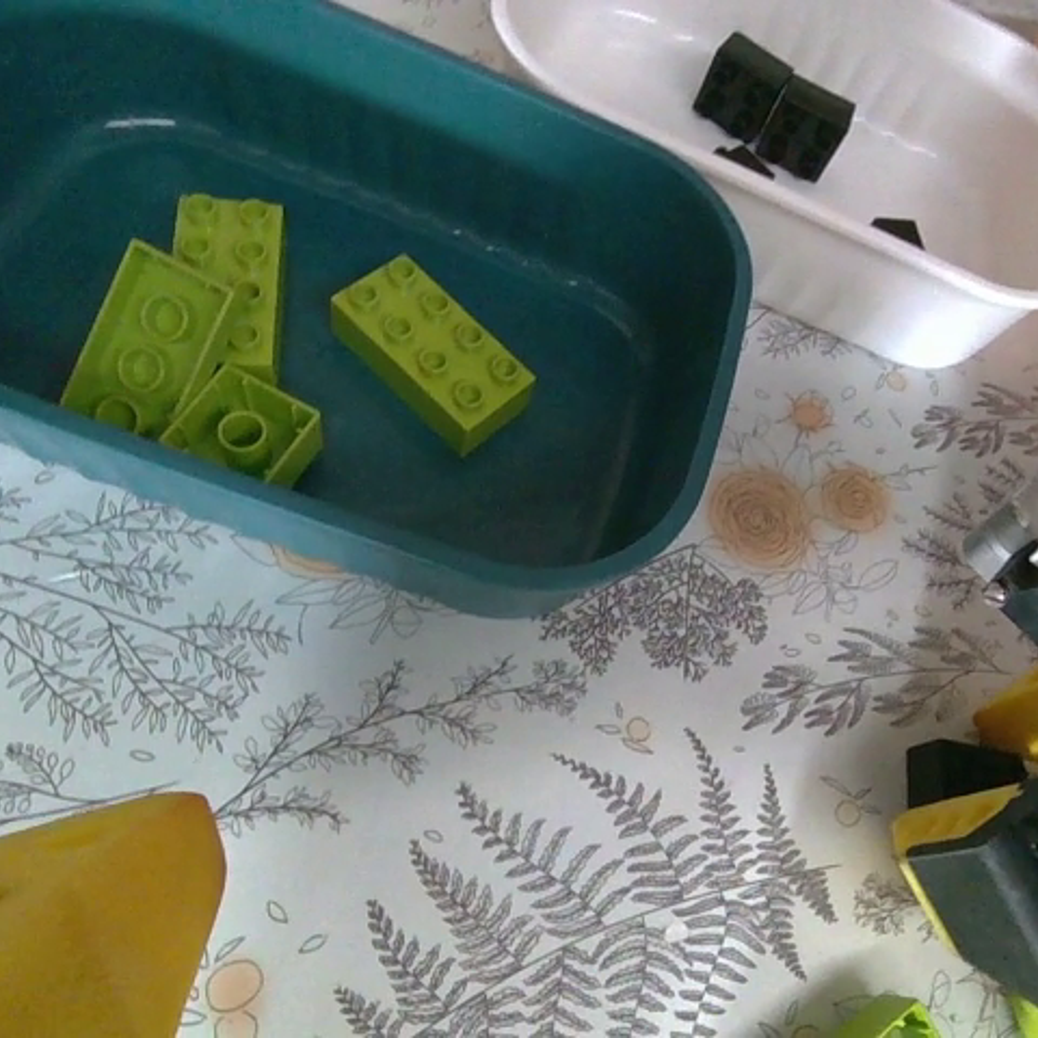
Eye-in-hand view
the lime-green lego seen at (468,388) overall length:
0.065 meters
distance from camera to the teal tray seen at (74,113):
0.278 meters
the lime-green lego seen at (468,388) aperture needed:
0.035 meters
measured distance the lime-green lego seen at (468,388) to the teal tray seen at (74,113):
0.163 meters
